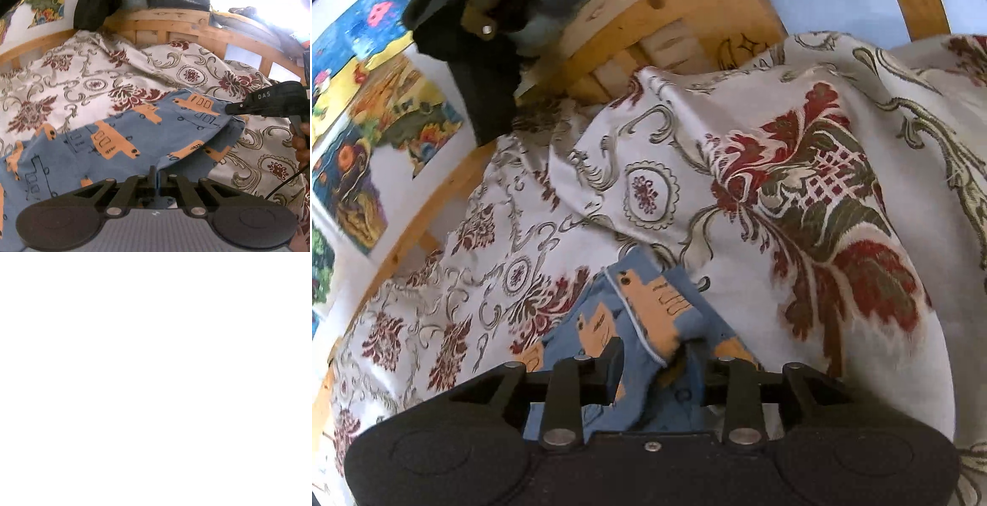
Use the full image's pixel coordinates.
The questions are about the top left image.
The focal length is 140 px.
Input: Need depth of the surface at 144,126 from the camera. [centimetres]
Output: It's 23.1 cm away.
Input: Need depth of the sheet at 81,81 from the camera. [centimetres]
Output: It's 37.1 cm away.
Input: Need depth of the pants at 120,135 from the camera. [centimetres]
Output: It's 21.6 cm away.
